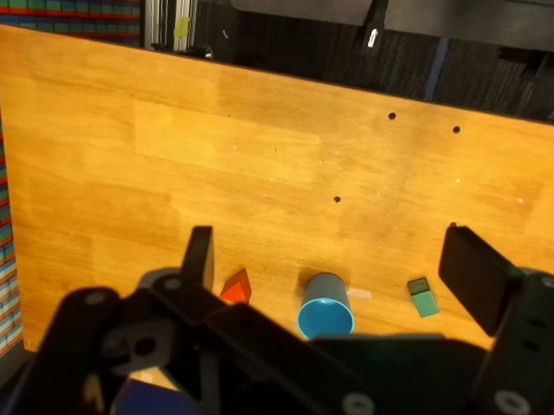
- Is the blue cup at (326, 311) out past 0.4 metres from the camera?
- yes
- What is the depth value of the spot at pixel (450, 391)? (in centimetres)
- around 8.2 centimetres
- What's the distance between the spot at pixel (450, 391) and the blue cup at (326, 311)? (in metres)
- around 0.571 metres
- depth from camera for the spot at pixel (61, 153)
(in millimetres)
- around 641 millimetres
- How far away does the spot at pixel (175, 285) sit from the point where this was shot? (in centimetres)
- around 11.1 centimetres
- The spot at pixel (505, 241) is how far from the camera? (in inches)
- around 22.7 inches
